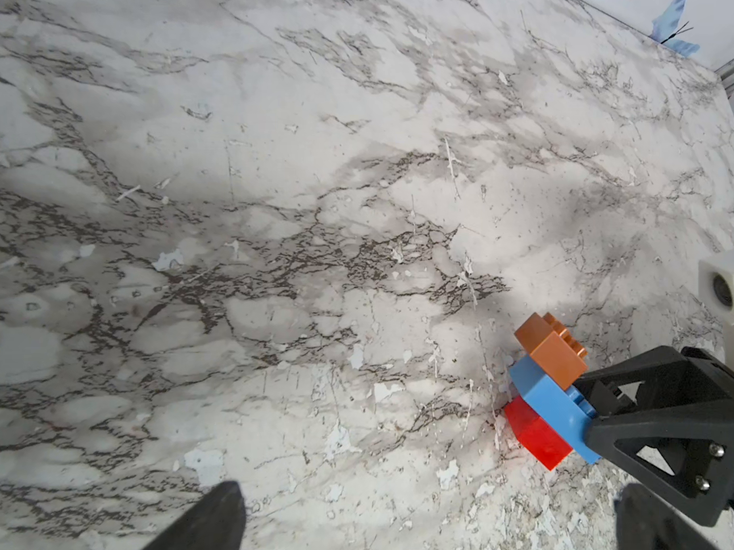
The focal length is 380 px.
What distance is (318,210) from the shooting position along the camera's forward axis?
235 mm

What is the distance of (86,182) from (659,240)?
0.466m

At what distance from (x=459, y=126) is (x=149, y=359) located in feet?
0.811

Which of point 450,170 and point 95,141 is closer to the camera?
point 95,141

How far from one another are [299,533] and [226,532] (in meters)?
0.110

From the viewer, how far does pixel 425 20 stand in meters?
0.313

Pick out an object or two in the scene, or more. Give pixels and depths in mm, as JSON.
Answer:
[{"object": "red brick", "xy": [535, 432], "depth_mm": 211}]

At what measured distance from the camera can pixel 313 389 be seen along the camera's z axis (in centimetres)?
20.6

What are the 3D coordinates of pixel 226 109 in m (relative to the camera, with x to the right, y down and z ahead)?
(-0.076, -0.087, 0.232)

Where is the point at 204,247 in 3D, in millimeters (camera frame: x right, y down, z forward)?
(-79, -13, 208)

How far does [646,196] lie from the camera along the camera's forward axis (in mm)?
375

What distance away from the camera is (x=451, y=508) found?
0.213 metres

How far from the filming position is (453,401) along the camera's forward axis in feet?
0.759

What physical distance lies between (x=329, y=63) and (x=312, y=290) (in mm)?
149

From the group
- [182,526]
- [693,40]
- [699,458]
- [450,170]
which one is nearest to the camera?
[182,526]

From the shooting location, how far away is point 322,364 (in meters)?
0.211

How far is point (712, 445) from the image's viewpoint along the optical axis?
16.0cm

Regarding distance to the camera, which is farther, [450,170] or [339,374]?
[450,170]
